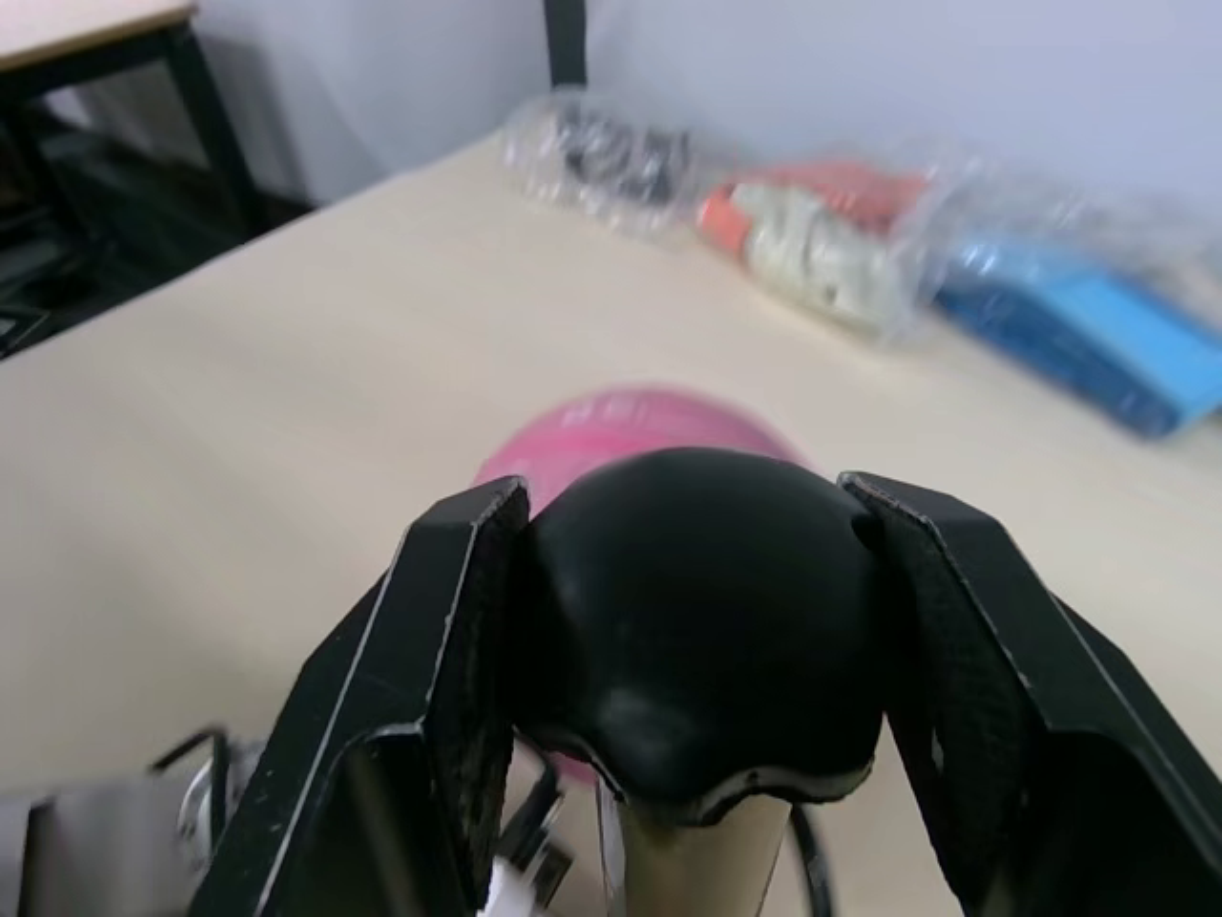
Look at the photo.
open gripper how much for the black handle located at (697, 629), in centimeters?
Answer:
roughly 3.7 cm
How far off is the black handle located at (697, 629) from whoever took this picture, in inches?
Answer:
roughly 2.8 in
